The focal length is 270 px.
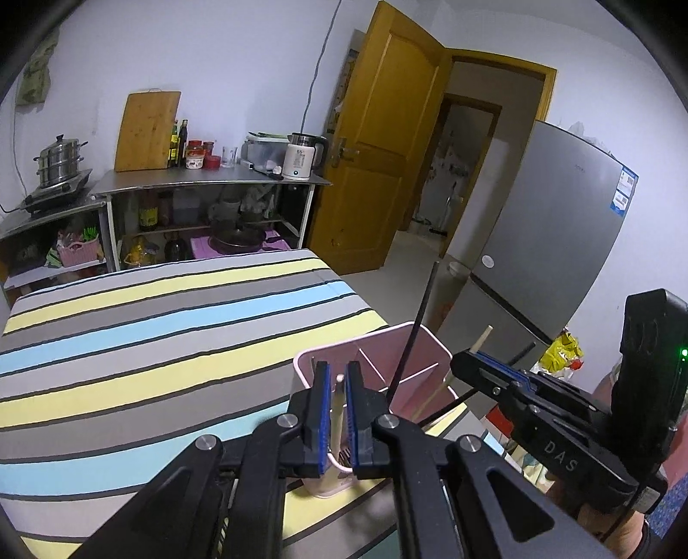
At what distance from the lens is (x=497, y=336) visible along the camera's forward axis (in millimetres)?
1046

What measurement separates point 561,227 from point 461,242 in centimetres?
225.4

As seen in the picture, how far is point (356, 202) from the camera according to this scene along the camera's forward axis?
1.675m

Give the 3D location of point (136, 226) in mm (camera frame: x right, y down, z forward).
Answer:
(-1133, -402, 1100)

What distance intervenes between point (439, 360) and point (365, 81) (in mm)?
1599

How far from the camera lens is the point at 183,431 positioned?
24.0cm

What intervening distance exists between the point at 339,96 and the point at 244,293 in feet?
5.329

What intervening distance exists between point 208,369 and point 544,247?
3.781 feet

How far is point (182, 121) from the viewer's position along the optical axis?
1007 mm

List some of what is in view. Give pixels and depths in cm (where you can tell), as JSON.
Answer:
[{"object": "pink holder", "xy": [374, 357], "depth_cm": 26.3}, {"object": "striped cloth", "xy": [172, 327], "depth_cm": 35.6}, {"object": "pale wooden chopstick", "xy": [336, 409]}]

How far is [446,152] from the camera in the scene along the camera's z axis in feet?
10.388

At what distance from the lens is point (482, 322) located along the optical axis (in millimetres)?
1107

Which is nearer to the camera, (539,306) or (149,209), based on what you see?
(539,306)

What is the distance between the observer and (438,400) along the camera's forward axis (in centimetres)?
25.9

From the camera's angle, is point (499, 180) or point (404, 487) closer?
point (404, 487)

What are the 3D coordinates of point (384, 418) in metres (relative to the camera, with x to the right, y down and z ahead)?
(0.016, 0.044, 0.090)

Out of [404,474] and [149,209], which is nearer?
[404,474]

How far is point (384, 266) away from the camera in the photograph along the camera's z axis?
2.273 meters
